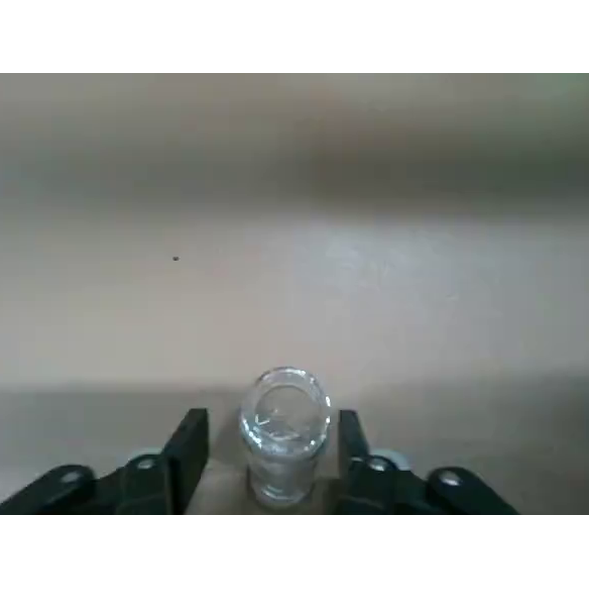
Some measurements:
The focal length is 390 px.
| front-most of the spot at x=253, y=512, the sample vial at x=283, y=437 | The sample vial at x=283, y=437. |
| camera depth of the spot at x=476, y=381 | 18.2 cm. |
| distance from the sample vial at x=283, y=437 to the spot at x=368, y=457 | 2.8 cm. |
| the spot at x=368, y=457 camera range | 10.6 cm. |
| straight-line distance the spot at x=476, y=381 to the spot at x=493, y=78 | 30.3 cm. |
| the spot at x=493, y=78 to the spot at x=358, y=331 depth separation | 15.4 cm. |
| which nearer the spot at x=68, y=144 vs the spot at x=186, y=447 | The spot at x=186, y=447. |
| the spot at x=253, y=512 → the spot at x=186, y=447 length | 5.1 cm. |
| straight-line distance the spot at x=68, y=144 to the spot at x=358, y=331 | 24.4 cm. |
